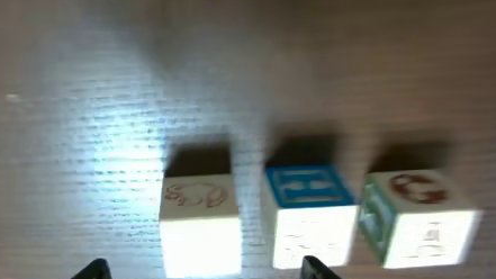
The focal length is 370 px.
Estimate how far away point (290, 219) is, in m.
0.14
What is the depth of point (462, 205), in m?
0.14
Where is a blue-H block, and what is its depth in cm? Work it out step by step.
Position in the image: (308, 186)
Edge pixels: (273, 188), (344, 185)
Apparent size = √((344 - 273)² + (188 - 185)²) = 71 px
True size ≈ 2.9 cm
Depth = focal length × true size / apparent size = 370 × 2.9 / 71 = 15.1 cm
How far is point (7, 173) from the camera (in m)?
0.16
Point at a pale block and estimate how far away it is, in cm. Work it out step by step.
Position in the image: (200, 233)
Edge pixels: (197, 177), (203, 276)
Apparent size = √((203 - 197)² + (276 - 177)²) = 99 px
True size ≈ 4.1 cm
Depth = focal length × true size / apparent size = 370 × 4.1 / 99 = 15.3 cm
